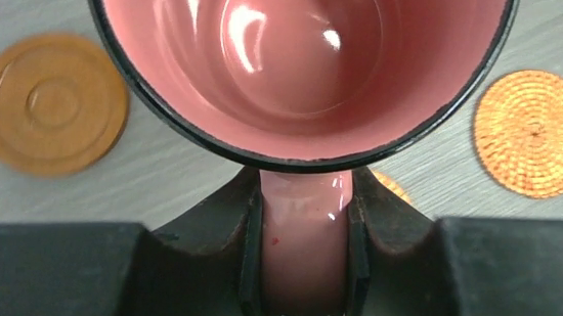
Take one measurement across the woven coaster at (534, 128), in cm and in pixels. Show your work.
Physical size ≈ 10.7 cm
Edge pixels: (535, 71), (535, 197)
Size in the image = 197 − 71 = 126 px
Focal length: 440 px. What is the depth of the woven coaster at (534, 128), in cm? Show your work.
Distance from the camera = focal length × physical size / size in the image = 440 × 10.7 / 126 = 37.4 cm
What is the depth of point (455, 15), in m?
0.10
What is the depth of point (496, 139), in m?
0.37
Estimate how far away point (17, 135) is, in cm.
32.8
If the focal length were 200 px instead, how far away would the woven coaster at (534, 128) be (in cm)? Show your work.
Distance from the camera = focal length × physical size / size in the image = 200 × 10.7 / 126 = 17.0 cm
